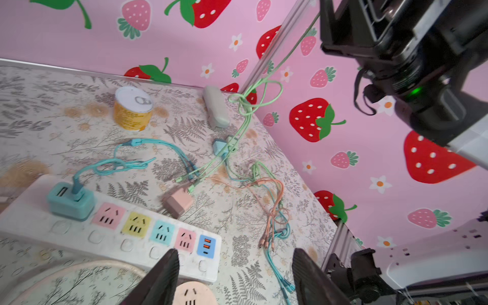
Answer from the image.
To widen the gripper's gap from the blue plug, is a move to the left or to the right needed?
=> right
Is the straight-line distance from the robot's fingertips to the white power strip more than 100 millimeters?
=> yes
